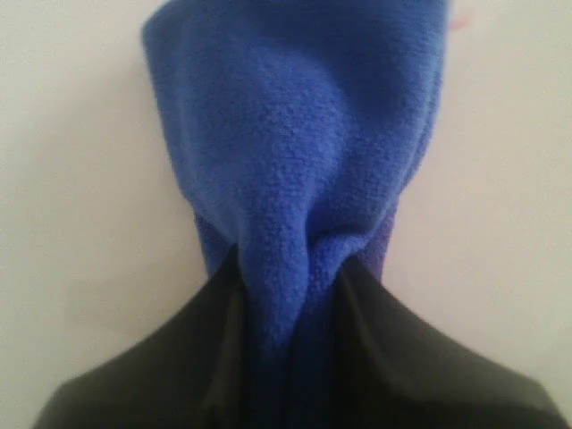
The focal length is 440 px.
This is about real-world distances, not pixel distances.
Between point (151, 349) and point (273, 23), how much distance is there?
78 millimetres

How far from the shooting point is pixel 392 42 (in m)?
0.104

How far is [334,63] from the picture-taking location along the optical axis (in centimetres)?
10.7

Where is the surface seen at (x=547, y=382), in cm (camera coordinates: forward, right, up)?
(15.0, 8.9, -6.3)

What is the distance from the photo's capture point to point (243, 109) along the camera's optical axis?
10.3 cm

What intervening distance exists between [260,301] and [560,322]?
4.53 inches

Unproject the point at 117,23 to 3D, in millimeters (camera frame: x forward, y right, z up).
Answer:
(143, -54, 55)

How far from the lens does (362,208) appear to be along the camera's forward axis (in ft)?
0.354

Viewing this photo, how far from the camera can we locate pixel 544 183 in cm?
15.1

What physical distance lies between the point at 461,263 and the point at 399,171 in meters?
0.057

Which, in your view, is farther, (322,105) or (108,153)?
(108,153)

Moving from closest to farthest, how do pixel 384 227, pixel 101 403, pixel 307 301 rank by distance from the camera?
pixel 101 403 < pixel 307 301 < pixel 384 227

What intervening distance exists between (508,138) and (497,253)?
0.039m

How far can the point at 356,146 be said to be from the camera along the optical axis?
0.351ft

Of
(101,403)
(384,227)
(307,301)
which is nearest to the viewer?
(101,403)

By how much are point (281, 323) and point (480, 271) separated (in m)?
0.085

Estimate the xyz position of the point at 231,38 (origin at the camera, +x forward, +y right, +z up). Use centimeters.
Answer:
(10.6, -1.3, 3.7)

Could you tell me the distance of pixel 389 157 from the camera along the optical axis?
108 mm

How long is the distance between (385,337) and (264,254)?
0.111 ft

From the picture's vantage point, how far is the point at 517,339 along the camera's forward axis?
0.149 m

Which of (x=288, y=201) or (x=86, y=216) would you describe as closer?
(x=288, y=201)

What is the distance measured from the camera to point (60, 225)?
0.459ft

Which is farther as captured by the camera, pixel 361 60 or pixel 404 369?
pixel 361 60
